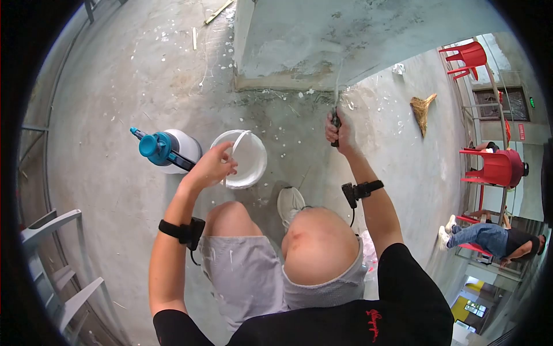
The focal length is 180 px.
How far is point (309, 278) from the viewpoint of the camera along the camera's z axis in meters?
0.199

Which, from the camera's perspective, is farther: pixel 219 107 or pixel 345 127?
pixel 219 107

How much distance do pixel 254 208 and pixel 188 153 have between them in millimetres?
336

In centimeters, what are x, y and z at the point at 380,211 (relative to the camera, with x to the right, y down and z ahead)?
(20.8, 6.4, 35.1)

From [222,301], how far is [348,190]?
435 millimetres

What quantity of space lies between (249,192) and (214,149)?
0.347 m

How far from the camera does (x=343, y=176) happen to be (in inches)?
30.59

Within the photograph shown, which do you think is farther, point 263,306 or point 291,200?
point 291,200

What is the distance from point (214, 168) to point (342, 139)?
314 mm

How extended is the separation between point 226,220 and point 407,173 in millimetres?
1146

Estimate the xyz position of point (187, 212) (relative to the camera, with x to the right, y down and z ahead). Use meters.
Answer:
(-0.179, 0.054, 0.281)

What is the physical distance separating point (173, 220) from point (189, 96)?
0.530 metres

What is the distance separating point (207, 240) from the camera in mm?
351

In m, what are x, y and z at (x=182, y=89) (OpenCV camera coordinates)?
(-0.412, -0.369, 0.543)

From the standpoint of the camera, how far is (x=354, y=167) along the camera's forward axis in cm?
43.5

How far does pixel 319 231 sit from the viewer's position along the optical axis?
0.226m

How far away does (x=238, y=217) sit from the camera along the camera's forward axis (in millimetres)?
379

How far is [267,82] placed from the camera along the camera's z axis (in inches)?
23.64

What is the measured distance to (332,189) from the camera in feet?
2.525

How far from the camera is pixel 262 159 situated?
21.43 inches
